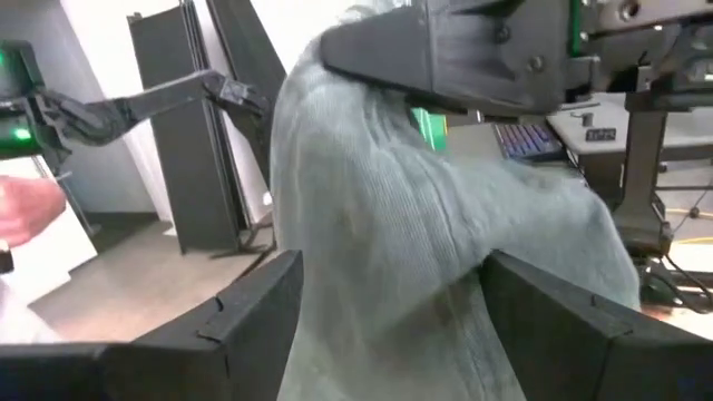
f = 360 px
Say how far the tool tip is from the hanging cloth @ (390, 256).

Around 0.4 cm to the hanging cloth @ (390, 256).

